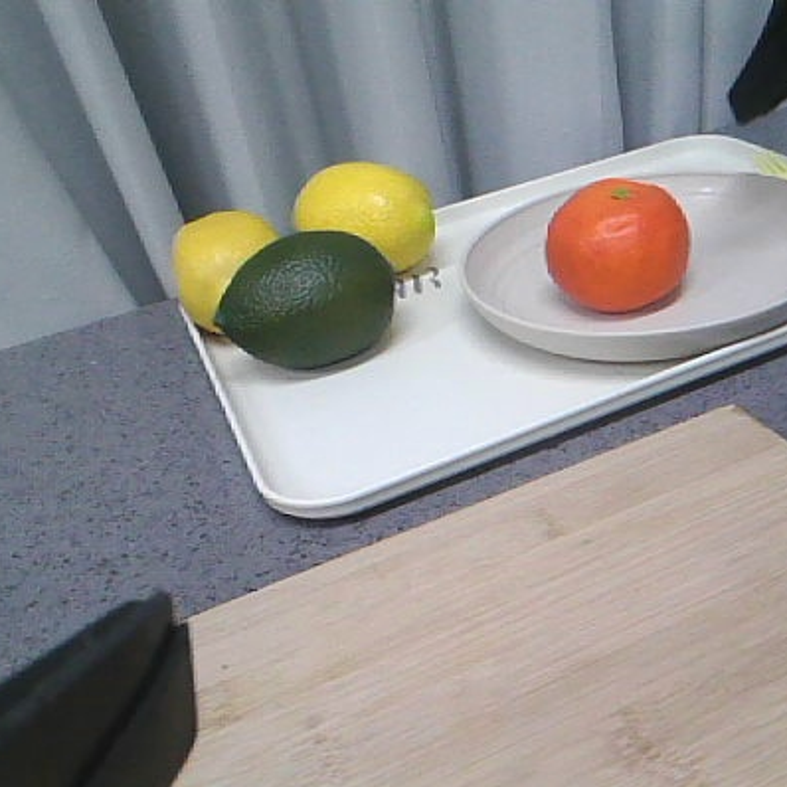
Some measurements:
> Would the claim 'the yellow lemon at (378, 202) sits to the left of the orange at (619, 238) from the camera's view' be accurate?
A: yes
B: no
A
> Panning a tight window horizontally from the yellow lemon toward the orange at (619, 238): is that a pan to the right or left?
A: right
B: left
A
